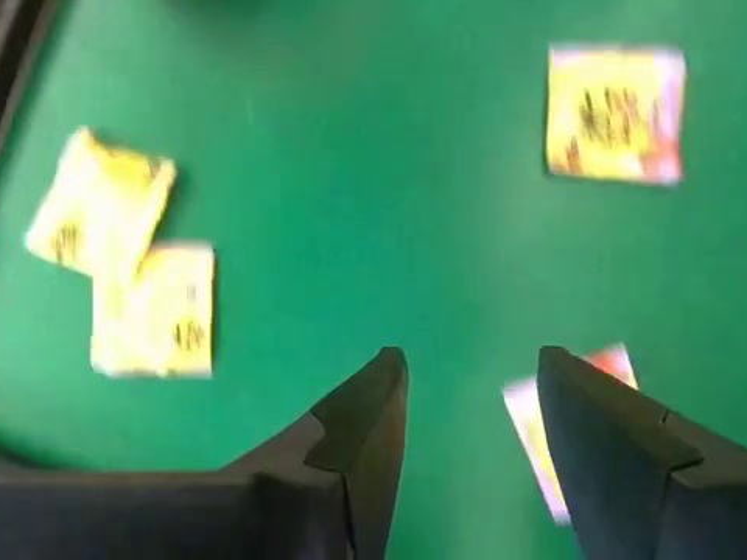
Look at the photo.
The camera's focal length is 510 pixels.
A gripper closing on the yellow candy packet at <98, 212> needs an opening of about 3 inches.
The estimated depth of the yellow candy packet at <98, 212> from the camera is 13 inches.
